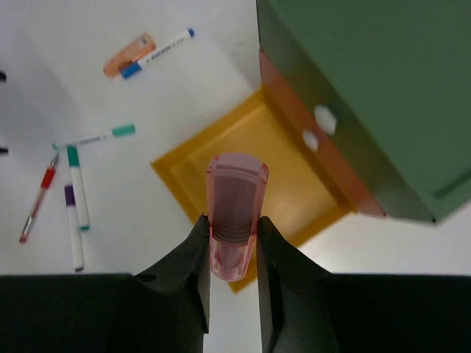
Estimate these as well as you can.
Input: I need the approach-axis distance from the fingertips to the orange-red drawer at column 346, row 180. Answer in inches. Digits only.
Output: 3.7
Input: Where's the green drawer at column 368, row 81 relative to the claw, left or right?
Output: right
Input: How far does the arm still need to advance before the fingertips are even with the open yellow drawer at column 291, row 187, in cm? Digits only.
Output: 16.5
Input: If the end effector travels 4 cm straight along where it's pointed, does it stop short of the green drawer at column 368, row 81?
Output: yes
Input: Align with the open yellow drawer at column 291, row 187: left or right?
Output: right
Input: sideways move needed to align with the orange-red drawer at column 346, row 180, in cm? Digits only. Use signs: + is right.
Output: 10.2
